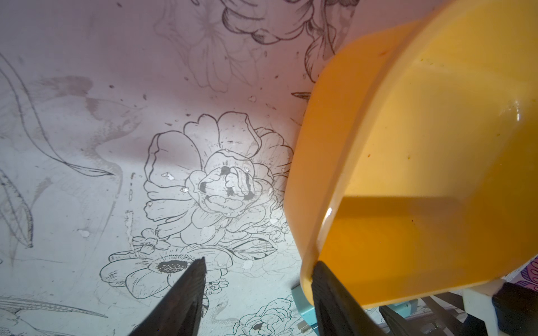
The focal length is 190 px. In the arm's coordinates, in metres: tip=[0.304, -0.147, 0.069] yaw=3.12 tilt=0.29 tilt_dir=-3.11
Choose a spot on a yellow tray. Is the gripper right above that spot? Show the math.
Yellow tray: at (412, 200)
Spot straight below the gripper: (239, 200)
Error right in the picture ≈ 0.185 m
Error up in the picture ≈ -0.032 m
Picture right, in the arm's axes = (cos(yaw), sin(yaw)) = (cos(3.12), sin(3.12)) = (-1.000, 0.022)
Picture up, in the arm's axes = (-sin(yaw), cos(yaw)) = (-0.022, -1.000)
Move = error right * picture right + error up * picture up = 0.185 * (-1.000, 0.022) + (-0.032) * (-0.022, -1.000) = (-0.184, 0.036) m
New position = tip + move = (0.304, -0.147) + (-0.184, 0.036) = (0.120, -0.111) m
Length of the move = sqrt((-0.184)^2 + 0.036^2) = 0.187 m
Lined up (within 0.02 m)? 0.187 >= 0.02, so no
